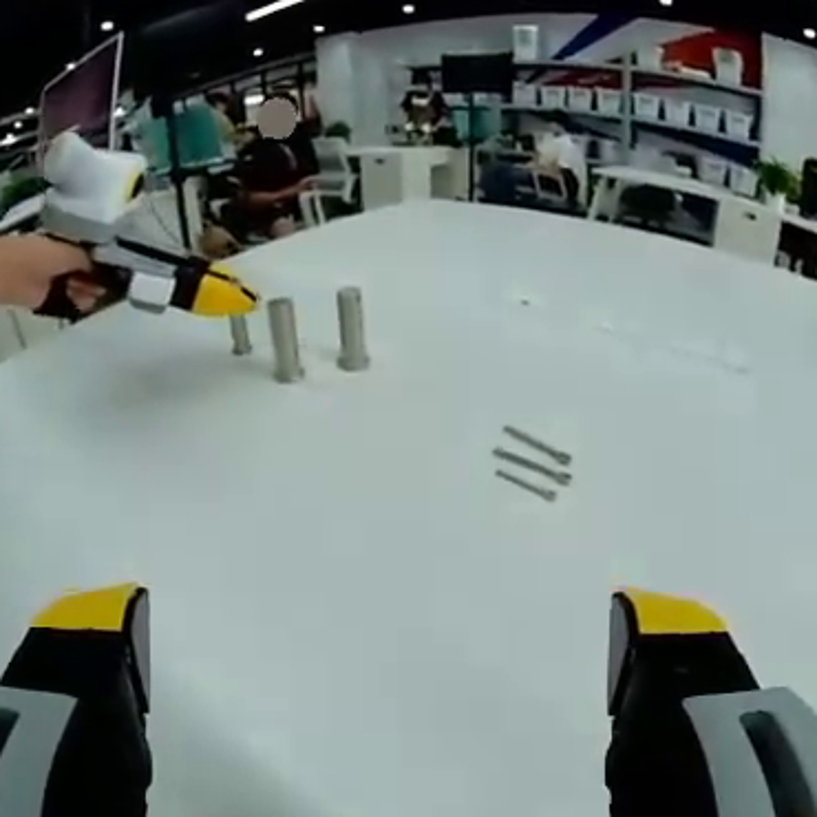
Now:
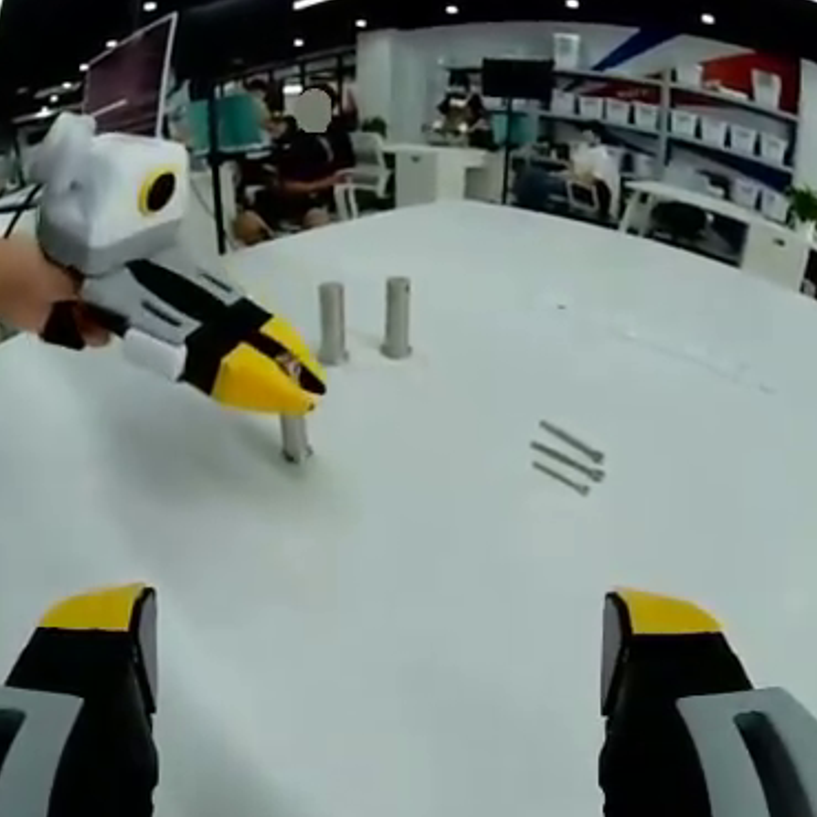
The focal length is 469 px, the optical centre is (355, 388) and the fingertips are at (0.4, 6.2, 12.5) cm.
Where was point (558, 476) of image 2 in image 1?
[522, 484]
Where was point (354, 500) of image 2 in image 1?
[321, 512]
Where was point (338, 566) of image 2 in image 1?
[305, 583]
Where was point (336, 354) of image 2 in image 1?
[291, 371]
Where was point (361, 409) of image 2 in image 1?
[321, 422]
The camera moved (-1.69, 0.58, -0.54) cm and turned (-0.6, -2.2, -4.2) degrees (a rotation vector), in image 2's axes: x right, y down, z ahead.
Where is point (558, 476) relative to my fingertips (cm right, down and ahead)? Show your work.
In image 1: (522, 484)
Lens distortion: too large to triangulate
Estimated depth ≈ 25.8 cm
Right of the camera ≈ 12.1 cm
Down from the camera ≈ 5.3 cm
Offset = (right, down, depth) - fingertips = (12.1, 5.3, 25.8) - (0.4, 6.2, 12.5) = (11.7, -0.9, 13.3) cm
Between the fingers? no
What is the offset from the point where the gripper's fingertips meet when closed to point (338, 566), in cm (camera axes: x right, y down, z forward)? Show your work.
In image 1: (305, 583)
Lens distortion: too large to triangulate
Estimated depth ≈ 21.2 cm
Right of the camera ≈ -0.8 cm
Down from the camera ≈ 8.5 cm
Offset = (right, down, depth) - fingertips = (-0.8, 8.5, 21.2) - (0.4, 6.2, 12.5) = (-1.2, 2.3, 8.7) cm
Between the fingers? no
